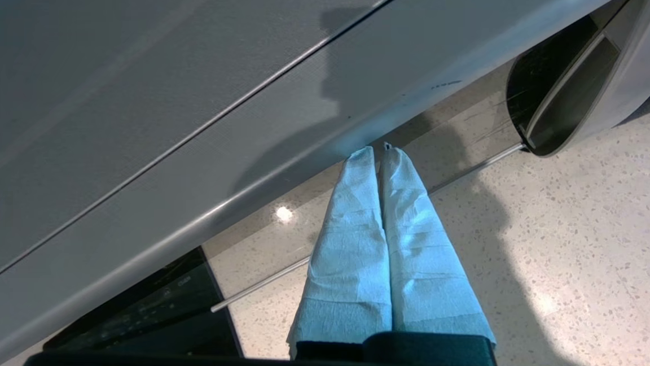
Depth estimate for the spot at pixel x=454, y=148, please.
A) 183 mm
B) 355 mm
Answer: B
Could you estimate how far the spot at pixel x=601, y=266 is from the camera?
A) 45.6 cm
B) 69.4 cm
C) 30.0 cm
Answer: C
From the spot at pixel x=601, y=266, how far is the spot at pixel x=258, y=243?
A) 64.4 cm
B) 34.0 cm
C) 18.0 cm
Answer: B
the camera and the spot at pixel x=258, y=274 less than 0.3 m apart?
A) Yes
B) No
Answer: B
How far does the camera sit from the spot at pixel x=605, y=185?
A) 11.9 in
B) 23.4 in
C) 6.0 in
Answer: A
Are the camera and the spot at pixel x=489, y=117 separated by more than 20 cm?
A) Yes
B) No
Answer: A
